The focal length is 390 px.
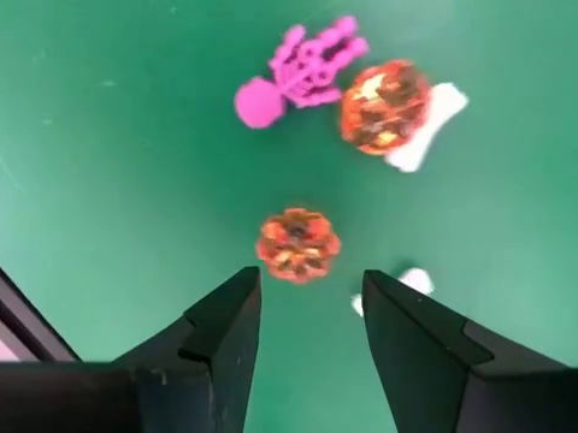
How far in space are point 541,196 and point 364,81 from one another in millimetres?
62

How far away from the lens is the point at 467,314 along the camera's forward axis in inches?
4.92

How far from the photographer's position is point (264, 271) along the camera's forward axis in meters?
0.117

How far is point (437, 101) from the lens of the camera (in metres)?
0.095

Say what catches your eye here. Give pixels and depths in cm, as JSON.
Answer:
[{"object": "orange pumpkin", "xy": [298, 244], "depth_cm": 10.5}, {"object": "white bone", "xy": [432, 118], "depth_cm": 9.6}]

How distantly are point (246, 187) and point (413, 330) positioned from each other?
2.19 inches

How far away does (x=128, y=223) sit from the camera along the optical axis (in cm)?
10.7

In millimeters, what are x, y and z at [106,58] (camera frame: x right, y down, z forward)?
(-44, -38, 92)

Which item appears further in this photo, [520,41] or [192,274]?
[192,274]

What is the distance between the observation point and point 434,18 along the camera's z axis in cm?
9.1

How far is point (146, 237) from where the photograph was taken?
0.109 meters

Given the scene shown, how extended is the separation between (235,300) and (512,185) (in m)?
0.081

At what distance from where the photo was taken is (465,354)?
6.2 centimetres

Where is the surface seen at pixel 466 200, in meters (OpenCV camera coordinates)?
(0.049, -0.005, 0.110)

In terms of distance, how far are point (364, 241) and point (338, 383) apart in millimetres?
56

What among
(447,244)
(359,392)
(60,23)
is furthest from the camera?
(359,392)

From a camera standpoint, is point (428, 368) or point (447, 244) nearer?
point (428, 368)

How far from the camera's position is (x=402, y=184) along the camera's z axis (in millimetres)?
107
